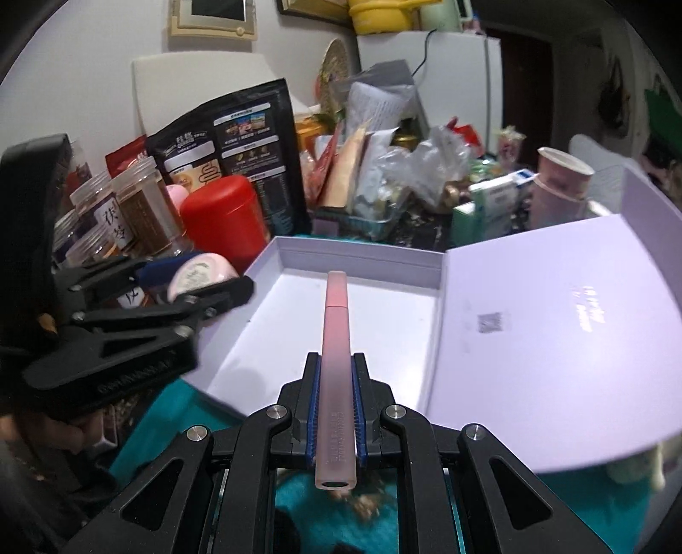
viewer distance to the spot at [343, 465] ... 7.0 cm
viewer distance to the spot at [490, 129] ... 67.3 cm
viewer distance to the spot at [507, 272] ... 19.7 cm
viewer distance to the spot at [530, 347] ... 14.1 cm
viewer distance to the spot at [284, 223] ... 40.7 cm
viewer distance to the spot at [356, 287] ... 33.3 cm
